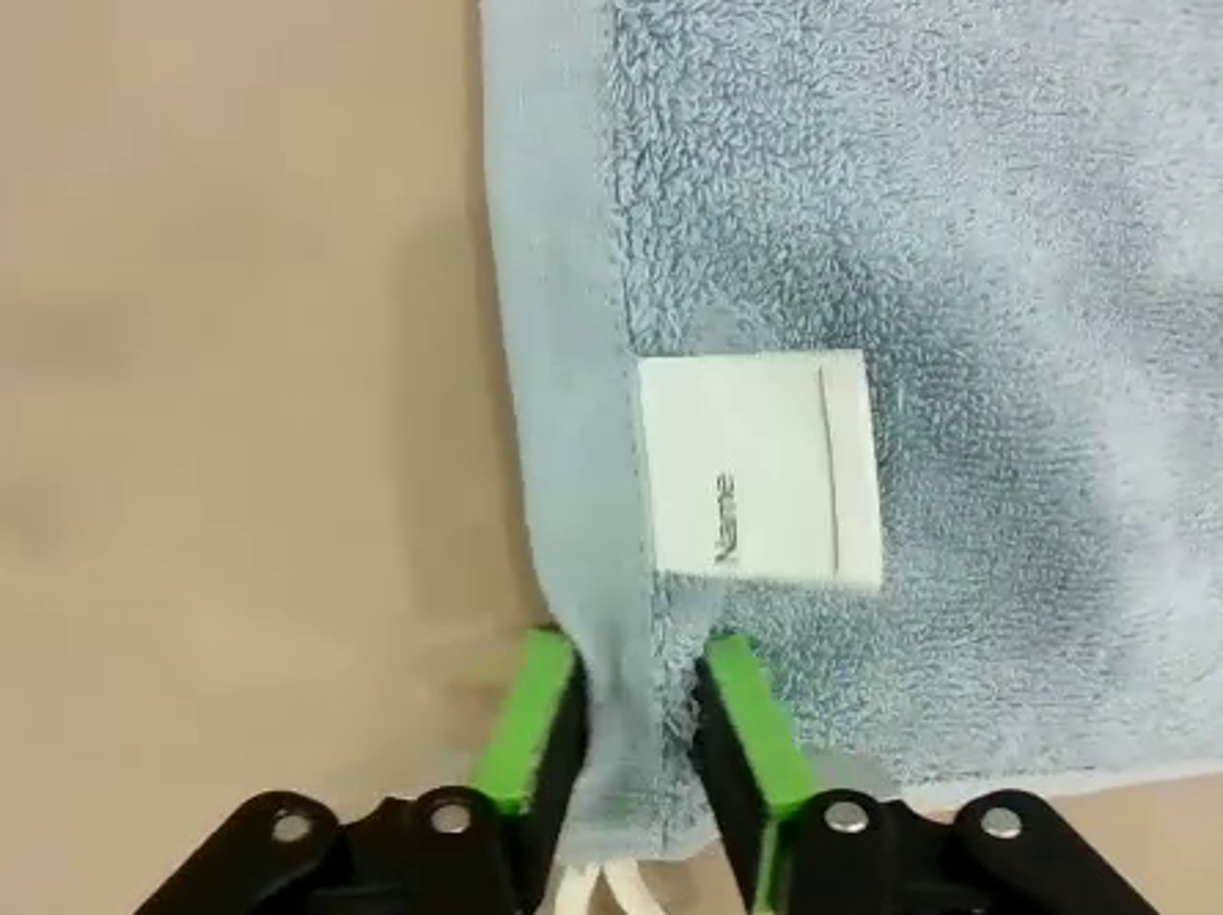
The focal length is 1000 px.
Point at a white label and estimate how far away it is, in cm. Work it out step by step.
Location: (762, 465)
Edge pixels: (648, 479), (875, 468)
Size in the image = sqrt((875 - 648)^2 + (479 - 468)^2) = 227 px
Actual size: about 3.2 cm
Depth = focal length * actual size / size in the image = 1000 * 3.2 / 227 = 14.1 cm
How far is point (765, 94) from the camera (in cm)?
13.0
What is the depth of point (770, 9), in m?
0.128
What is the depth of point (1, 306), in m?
0.133
